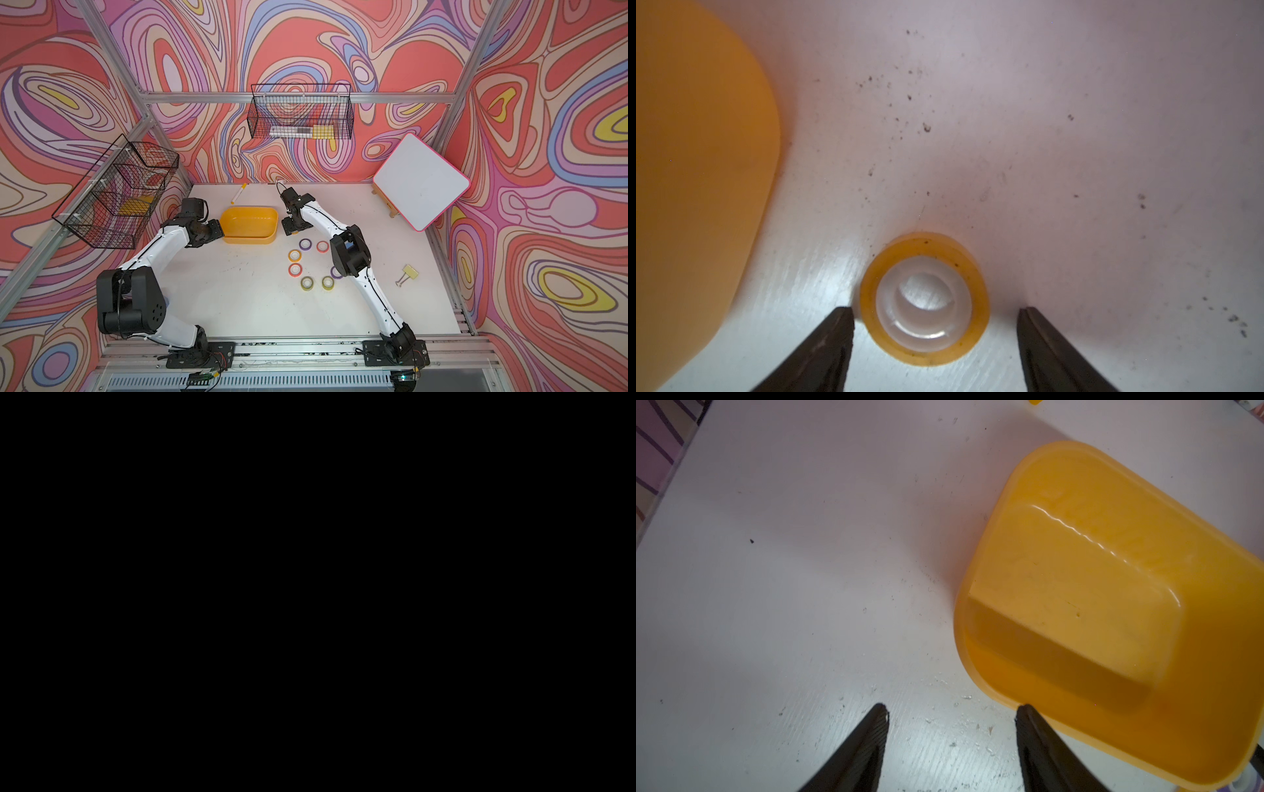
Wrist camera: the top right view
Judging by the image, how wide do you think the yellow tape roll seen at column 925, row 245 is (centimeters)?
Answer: 5.4 cm
